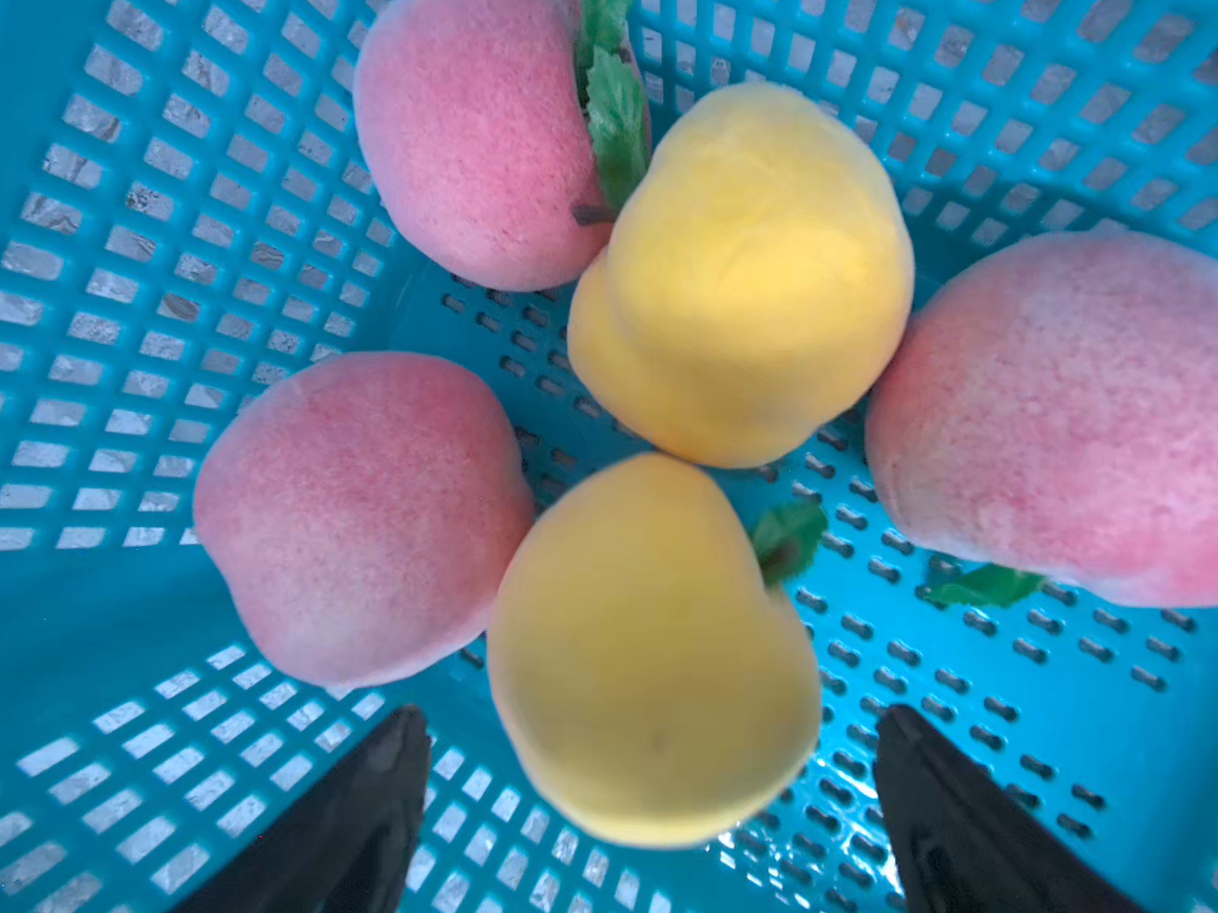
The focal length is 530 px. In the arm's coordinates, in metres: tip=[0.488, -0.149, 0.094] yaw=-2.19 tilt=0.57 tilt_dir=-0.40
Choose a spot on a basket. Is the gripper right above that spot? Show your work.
Basket: pixel (1057, 688)
Going straight down, the gripper lands at: (656, 738)
Error right in the image ~ 0.107 m
Error up in the image ~ -0.014 m (as if seen from straight overhead; perspective puts the point's pixel above the landing spot)
Image right, in the arm's axes = (cos(yaw), sin(yaw)) = (cos(-2.19), sin(-2.19)) = (-0.580, -0.814)
Image up, in the arm's axes = (-sin(yaw), cos(yaw)) = (0.814, -0.580)
Move = error right * image right + error up * image up = 0.107 * (-0.580, -0.814) + (-0.014) * (0.814, -0.580) = (-0.073, -0.079) m
New position = tip + move = (0.488, -0.149) + (-0.073, -0.079) = (0.415, -0.228) m
Distance to move = sqrt((-0.073)**2 + (-0.079)**2) = 0.108 m
Lined up (within 0.02 m)? 0.108 >= 0.02, so no
